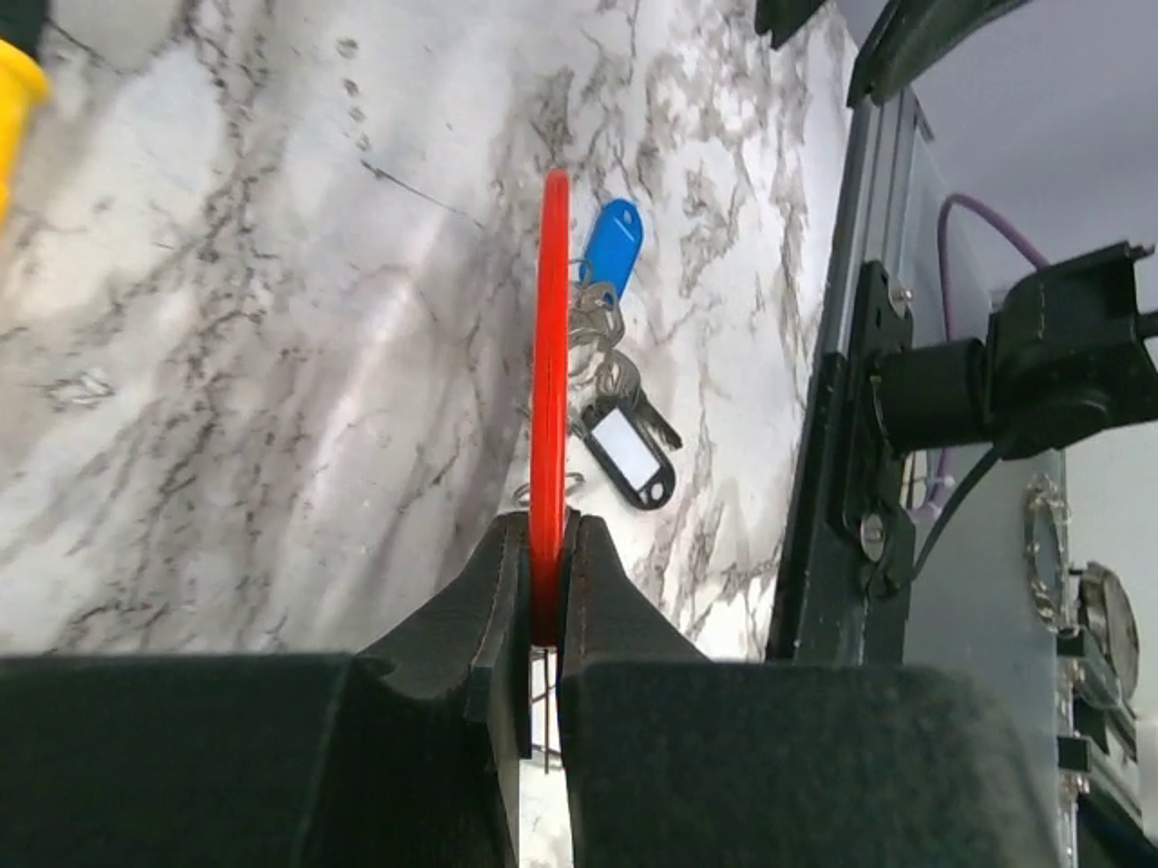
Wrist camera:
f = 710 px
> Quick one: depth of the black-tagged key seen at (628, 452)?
26.6 centimetres, roughly.
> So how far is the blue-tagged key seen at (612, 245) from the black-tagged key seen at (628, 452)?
They're about 7.8 centimetres apart.
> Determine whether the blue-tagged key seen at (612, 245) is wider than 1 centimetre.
Yes.
